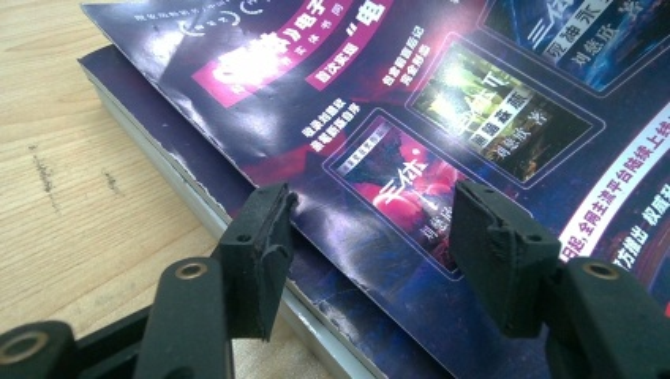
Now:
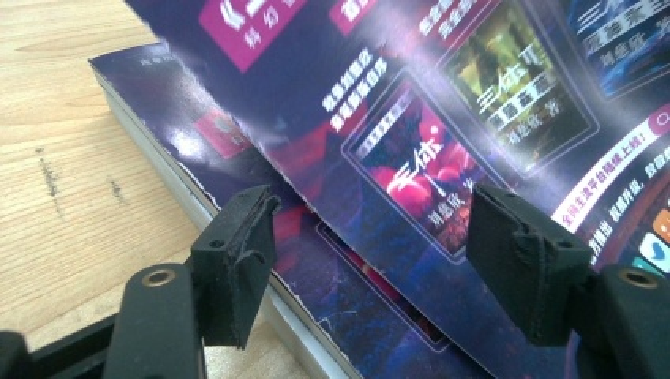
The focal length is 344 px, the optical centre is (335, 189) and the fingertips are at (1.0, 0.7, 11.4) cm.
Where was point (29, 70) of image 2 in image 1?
[19, 69]
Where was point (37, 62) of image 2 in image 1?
[26, 61]
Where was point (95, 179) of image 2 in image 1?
[90, 172]
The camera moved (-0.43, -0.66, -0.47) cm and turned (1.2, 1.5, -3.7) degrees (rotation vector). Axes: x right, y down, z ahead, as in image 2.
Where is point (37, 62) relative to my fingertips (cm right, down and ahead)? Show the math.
Match in image 1: (26, 61)
Lens distortion: small
Corrected for the turn = (26, 61) rotated by (-1.2, -1.5, 3.7) degrees = (21, 46)
Parallax in x = 21 - 37 = -16 px
Pixels from centre = 21 - 335 = -314 px
Depth = (focal length * move right - pixels from centre * move ahead) / parallax = (344 * (-0.43) - (-314) * (-0.47)) / (-16) = (-147.92 - 147.58) / (-16) = -295.5 / (-16) = 18.5 cm
Right of the camera ≈ -16.2 cm
Down from the camera ≈ -6.9 cm
Offset = (right, down, depth) - fingertips = (-16.2, -6.9, 18.5) - (1.0, 0.7, 11.4) = (-17.2, -7.6, 7.1) cm
Between the fingers? no
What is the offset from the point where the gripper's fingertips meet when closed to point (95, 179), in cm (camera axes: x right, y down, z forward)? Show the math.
Match in image 1: (90, 172)
Lens distortion: small
Corrected for the turn = (90, 172) rotated by (-1.2, -1.5, 3.7) degrees = (78, 163)
Parallax in x = 78 - 95 = -17 px
Pixels from centre = 78 - 335 = -257 px
Depth = (focal length * move right - pixels from centre * move ahead) / parallax = (344 * (-0.43) - (-257) * (-0.47)) / (-17) = (-147.92 - 120.79) / (-17) = -268.71 / (-17) = 15.8 cm
Right of the camera = (x - centre x) * depth / focal length = (95 - 335) * 15.8 / 344 = -11.0 cm
Down from the camera = (y - centre y) * depth / focal length = (179 - 189) * 15.8 / 344 = -0.5 cm
Offset = (right, down, depth) - fingertips = (-11.0, -0.5, 15.8) - (1.0, 0.7, 11.4) = (-12.0, -1.2, 4.4) cm
Between the fingers? no
